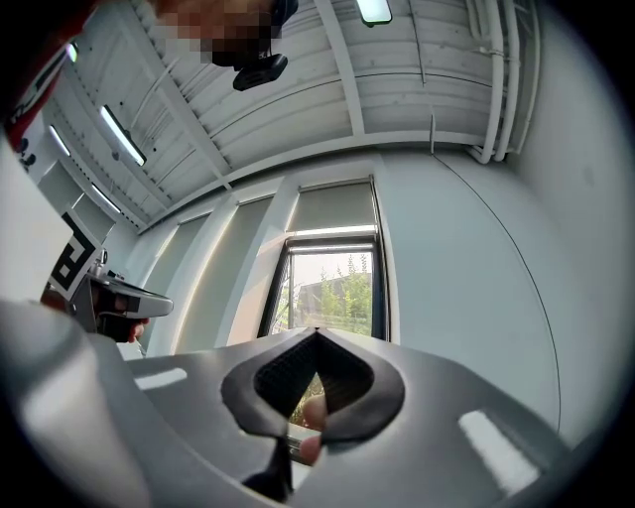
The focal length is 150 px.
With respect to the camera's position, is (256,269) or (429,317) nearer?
(429,317)

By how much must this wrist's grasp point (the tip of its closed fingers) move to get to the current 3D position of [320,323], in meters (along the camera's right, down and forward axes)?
(0.037, 0.491, 1.002)

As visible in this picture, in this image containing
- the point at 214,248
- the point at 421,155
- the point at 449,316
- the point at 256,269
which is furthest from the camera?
the point at 214,248

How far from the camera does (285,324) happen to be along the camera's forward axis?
1.134m

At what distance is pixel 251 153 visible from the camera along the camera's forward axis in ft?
4.966

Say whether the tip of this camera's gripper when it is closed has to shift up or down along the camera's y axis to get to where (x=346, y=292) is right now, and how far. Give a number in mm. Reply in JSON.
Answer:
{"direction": "down", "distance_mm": 233}

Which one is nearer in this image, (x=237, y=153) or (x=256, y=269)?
(x=256, y=269)

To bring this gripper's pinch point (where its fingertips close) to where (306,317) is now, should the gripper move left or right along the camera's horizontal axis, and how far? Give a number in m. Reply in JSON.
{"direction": "left", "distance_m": 0.081}

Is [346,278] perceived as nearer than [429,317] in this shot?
No

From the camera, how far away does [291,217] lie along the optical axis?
4.352ft

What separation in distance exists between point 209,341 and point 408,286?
51.50 inches

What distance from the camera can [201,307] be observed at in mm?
1065

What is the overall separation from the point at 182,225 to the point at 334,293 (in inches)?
122.35

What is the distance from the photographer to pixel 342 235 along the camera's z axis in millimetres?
1085

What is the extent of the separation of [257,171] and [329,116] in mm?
960

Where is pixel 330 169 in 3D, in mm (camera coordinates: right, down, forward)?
(130, -800, 1300)

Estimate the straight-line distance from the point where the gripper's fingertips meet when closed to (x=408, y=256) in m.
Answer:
0.651

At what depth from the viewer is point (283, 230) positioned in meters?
1.207

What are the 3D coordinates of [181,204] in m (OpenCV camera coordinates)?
(-2.464, -0.895, 2.104)

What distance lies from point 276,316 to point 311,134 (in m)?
1.697

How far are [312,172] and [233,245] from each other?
1.047 meters

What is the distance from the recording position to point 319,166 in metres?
1.332

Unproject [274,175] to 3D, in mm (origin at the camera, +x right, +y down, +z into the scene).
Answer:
(-475, -881, 1529)

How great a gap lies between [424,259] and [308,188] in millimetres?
1273

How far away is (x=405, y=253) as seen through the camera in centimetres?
62.0

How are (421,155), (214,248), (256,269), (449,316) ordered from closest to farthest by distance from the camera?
(449,316) < (256,269) < (421,155) < (214,248)

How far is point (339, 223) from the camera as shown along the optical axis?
1.118 m
